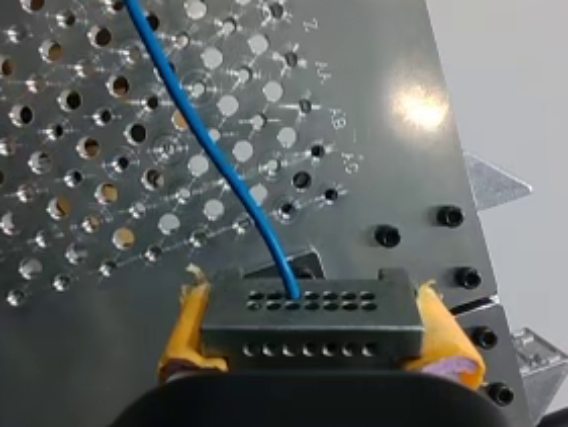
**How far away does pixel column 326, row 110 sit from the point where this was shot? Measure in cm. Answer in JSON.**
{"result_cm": 25.9}

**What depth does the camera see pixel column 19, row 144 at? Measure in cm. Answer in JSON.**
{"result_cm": 25.1}

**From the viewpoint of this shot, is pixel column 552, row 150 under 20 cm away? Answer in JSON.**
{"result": false}

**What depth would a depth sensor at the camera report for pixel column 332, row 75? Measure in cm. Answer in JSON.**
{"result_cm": 25.7}

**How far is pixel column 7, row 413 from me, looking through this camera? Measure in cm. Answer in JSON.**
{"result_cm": 26.8}

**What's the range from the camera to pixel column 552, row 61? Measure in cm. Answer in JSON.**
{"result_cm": 28.8}

